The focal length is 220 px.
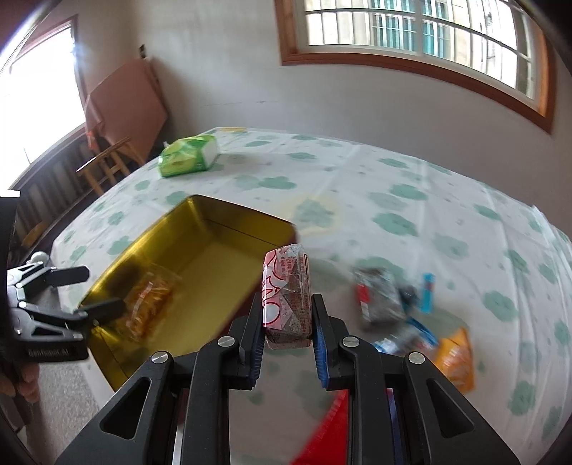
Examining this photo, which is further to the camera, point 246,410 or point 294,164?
point 294,164

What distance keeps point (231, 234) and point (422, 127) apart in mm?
1068

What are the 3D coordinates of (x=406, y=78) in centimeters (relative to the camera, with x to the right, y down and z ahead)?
(56.7, -77.6, 71.0)

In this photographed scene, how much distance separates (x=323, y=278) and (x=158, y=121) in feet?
7.89

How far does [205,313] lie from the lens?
0.22 metres

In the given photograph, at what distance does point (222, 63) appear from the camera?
115.2cm

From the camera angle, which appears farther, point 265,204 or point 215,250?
point 265,204

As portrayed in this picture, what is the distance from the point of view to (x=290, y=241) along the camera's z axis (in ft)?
0.69

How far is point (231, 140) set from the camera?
591 mm

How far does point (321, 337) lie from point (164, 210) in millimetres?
384

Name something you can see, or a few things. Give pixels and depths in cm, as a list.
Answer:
- pink-and-white wrapped brown snack bar (287, 290): 10.3 cm
- orange packet (456, 361): 11.8 cm

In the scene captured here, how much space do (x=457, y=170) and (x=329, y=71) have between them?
85.0cm

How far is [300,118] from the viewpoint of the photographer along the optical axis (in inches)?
46.56

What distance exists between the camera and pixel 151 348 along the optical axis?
0.19 meters

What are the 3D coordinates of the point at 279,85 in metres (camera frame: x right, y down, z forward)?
(-0.048, -0.958, 1.098)

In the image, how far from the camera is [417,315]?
7.43 inches

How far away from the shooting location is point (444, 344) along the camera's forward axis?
140 millimetres
